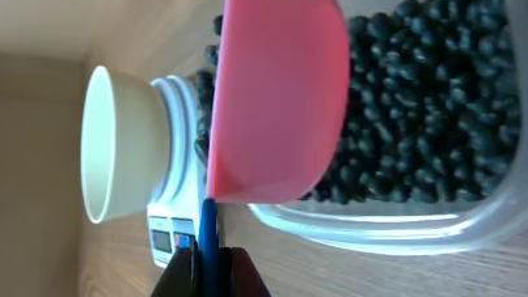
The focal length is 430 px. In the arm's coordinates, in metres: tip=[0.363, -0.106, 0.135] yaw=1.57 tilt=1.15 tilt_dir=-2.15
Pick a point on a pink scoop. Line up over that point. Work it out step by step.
Pink scoop: pixel (283, 66)
Spot straight below the gripper: (437, 237)
Error right in the image ≈ 0.003 m
Error up in the image ≈ 0.048 m
Image right, in the arm's axes = (cos(yaw), sin(yaw)) = (cos(1.57), sin(1.57)) = (0.001, 1.000)
Image up, in the arm's axes = (-sin(yaw), cos(yaw)) = (-1.000, 0.001)
Move = error right · image right + error up · image up = 0.003 · (0.001, 1.000) + 0.048 · (-1.000, 0.001) = (-0.048, 0.003) m
Target = tip + move = (0.363, -0.106) + (-0.048, 0.003) = (0.315, -0.103) m
Distance to move = √((-0.048)² + 0.003²) = 0.048 m
Lined up before the move (within 0.02 m)? 0.048 ≥ 0.02, so no
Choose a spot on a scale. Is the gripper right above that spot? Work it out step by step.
Scale: pixel (174, 204)
Spot straight below the gripper: (437, 237)
Error right in the image ≈ -0.345 m
Error up in the image ≈ -0.030 m (measured in the arm's xy plane; from this camera angle, the point appears above the landing spot)
Image right, in the arm's axes = (cos(yaw), sin(yaw)) = (cos(1.57), sin(1.57)) = (0.001, 1.000)
Image up, in the arm's axes = (-sin(yaw), cos(yaw)) = (-1.000, 0.001)
Move = error right · image right + error up · image up = -0.345 · (0.001, 1.000) + (-0.030) · (-1.000, 0.001) = (0.030, -0.345) m
Target = tip + move = (0.363, -0.106) + (0.030, -0.345) = (0.393, -0.451) m
Distance to move = √(0.030² + (-0.345)²) = 0.346 m
Lined up (within 0.02 m)? 0.346 ≥ 0.02, so no
